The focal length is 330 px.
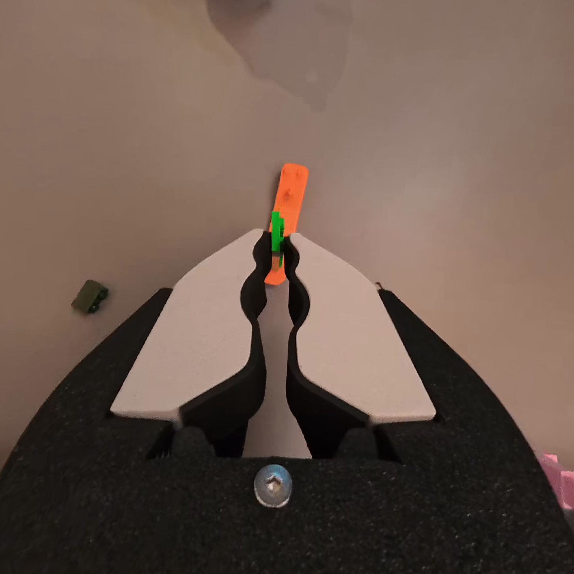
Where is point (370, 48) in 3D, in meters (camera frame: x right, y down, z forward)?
(0.055, -0.161, 0.207)

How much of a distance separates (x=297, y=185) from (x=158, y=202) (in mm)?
84

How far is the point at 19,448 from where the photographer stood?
2.30 inches

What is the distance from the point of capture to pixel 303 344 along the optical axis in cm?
7.9

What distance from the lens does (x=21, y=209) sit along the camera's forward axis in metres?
0.184

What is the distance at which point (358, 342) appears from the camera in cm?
8.1

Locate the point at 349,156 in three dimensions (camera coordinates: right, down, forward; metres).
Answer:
(0.039, -0.084, 0.201)

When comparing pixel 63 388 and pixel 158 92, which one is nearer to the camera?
pixel 63 388

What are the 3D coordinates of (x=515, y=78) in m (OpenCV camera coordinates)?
(0.154, -0.142, 0.213)

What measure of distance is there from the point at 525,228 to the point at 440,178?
0.201ft

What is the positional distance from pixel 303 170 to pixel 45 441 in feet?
0.549

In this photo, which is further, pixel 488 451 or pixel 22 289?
pixel 22 289

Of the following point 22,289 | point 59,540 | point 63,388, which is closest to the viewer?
point 59,540

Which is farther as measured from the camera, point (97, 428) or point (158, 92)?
point (158, 92)

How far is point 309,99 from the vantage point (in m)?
0.202

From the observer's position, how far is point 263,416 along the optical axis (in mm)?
189

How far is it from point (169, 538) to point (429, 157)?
0.737 feet

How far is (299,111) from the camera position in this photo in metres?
0.201

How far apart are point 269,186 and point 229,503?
17.4cm

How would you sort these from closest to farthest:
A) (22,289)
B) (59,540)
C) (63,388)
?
(59,540), (63,388), (22,289)

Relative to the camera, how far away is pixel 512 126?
211 millimetres

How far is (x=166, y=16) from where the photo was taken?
197mm
